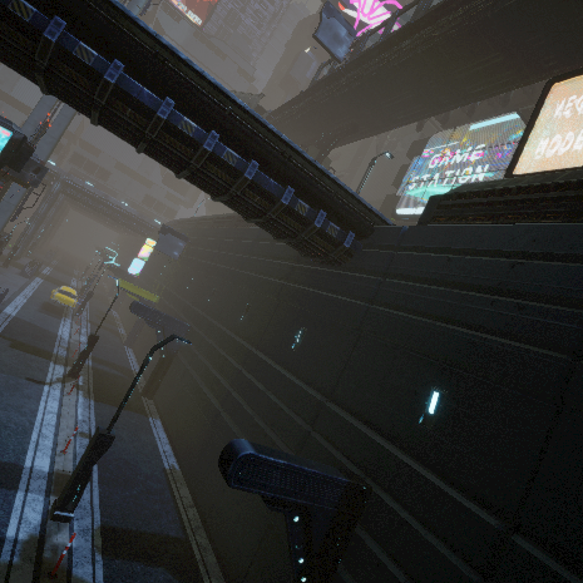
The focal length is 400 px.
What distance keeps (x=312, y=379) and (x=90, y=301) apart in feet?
144

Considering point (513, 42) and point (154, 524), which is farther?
point (513, 42)

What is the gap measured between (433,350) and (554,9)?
1543 cm

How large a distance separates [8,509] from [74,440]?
5.09 m

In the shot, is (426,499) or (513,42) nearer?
(426,499)

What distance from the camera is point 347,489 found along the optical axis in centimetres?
875

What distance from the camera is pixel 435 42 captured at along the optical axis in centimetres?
1929

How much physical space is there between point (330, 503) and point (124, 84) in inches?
430

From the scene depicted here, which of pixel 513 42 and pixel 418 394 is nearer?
pixel 418 394

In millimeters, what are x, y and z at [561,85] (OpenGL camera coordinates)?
(8703, 6631, -12326)

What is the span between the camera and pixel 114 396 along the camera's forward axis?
73.1 ft

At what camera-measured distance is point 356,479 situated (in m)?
9.08

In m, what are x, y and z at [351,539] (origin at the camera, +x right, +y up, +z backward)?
(1.37, -5.54, -8.96)

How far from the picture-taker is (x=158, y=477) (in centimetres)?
1604

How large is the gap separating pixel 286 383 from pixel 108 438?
18.1 feet

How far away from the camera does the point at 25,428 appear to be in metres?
15.1

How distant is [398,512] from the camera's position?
8.33m

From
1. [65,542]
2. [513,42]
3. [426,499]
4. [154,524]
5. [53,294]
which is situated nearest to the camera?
[426,499]

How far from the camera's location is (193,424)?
18893 mm

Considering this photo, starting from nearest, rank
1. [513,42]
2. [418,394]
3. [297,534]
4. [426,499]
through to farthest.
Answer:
1. [426,499]
2. [297,534]
3. [418,394]
4. [513,42]

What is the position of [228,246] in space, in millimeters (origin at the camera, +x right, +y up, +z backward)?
(-4032, 2978, -26590)

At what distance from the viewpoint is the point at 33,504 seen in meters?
11.4

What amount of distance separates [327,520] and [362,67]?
80.6 feet
